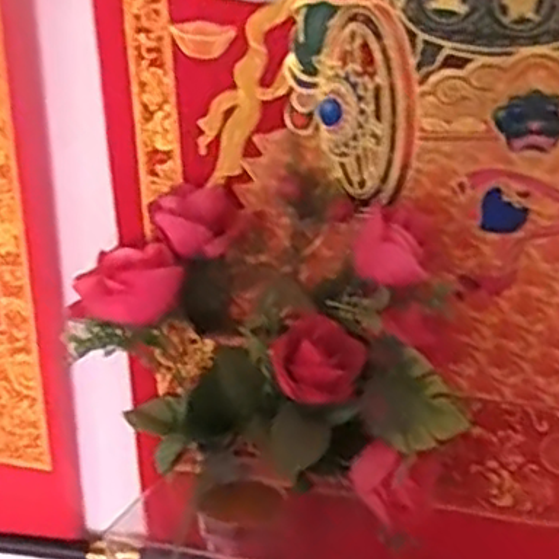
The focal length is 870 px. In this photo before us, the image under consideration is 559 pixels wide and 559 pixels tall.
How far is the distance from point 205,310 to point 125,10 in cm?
22.0

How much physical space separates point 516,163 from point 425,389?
0.535 ft

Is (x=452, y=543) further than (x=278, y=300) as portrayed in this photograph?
Yes

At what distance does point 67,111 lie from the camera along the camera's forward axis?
642mm

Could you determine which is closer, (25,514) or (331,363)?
(331,363)

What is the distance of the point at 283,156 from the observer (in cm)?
61.9

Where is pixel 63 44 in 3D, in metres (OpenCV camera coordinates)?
(-0.153, -0.166, 0.618)

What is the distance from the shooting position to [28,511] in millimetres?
783

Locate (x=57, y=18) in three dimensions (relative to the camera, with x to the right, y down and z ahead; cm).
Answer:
(-15.5, -18.2, 61.0)

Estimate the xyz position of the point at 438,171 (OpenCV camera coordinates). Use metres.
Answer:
(0.106, -0.072, 0.580)

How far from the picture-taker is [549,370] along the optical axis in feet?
1.950

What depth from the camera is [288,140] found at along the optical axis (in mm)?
613

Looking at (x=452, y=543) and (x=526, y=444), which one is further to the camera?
(x=452, y=543)

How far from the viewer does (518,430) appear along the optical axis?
61.0cm

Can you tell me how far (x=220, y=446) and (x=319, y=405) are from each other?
5.33 inches

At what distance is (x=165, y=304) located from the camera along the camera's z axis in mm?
630

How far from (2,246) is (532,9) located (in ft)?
1.412

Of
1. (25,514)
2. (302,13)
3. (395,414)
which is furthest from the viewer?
(25,514)

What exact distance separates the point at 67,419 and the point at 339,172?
0.311 m

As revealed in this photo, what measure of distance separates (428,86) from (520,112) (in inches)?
2.38

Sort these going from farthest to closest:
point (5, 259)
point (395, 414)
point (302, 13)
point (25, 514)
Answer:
point (25, 514), point (5, 259), point (302, 13), point (395, 414)

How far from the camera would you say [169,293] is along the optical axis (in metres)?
0.623

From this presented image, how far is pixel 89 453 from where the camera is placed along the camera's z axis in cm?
73.7
